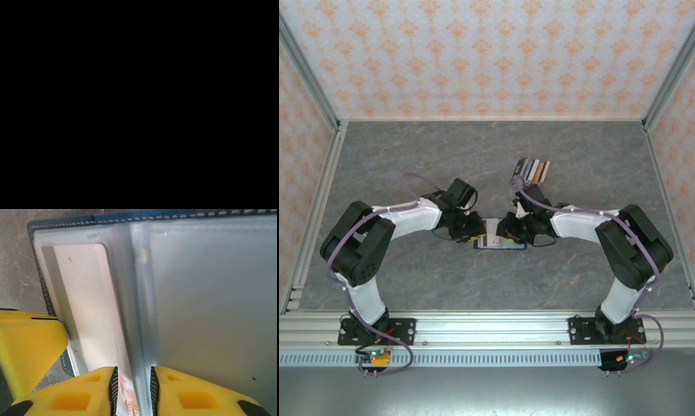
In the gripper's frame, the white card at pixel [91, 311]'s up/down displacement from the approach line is 0.7 inches up.
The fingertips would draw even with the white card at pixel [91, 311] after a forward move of 0.8 inches.
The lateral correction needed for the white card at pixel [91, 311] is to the left.
